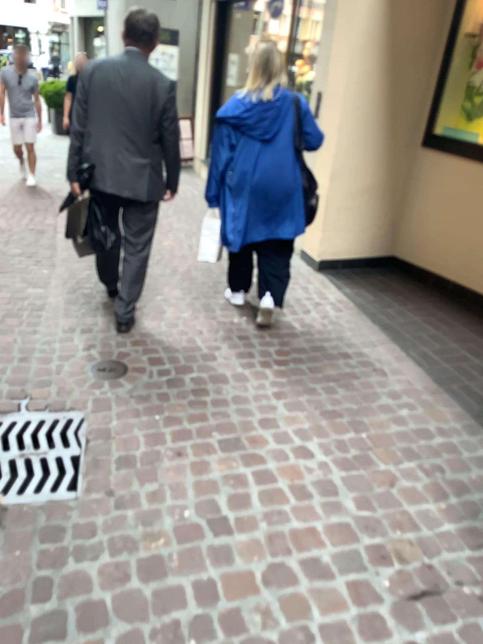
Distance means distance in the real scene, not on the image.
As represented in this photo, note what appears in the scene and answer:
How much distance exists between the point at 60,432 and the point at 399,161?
3.34 metres

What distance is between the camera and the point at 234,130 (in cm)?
288

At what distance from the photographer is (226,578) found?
61.5 inches

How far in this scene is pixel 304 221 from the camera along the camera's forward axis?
3102 mm

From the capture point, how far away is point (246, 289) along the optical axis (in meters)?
3.55

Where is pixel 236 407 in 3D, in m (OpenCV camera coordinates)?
(-0.02, 0.42, 2.43)

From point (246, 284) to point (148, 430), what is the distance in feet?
5.04

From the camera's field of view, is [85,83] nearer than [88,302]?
Yes

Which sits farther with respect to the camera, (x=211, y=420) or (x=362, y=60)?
(x=362, y=60)

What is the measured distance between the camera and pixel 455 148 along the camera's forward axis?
3820mm

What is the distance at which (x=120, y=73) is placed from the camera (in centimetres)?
262

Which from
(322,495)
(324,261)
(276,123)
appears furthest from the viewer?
(324,261)

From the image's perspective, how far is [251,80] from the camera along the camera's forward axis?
2.80 metres

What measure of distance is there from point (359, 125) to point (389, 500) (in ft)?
9.87

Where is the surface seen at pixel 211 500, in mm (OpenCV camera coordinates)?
(-103, 653, 1864)

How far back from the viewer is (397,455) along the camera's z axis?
216 centimetres

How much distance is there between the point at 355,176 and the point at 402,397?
7.16ft

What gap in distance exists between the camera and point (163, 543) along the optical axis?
167 centimetres

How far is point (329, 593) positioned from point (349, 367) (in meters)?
1.45

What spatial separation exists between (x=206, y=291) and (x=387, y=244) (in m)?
1.74

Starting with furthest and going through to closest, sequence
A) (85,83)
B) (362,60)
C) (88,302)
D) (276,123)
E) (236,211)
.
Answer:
(362,60) → (88,302) → (236,211) → (276,123) → (85,83)

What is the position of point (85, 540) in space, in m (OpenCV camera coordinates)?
(-0.49, 0.71, 1.66)

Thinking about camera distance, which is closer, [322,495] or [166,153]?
[322,495]
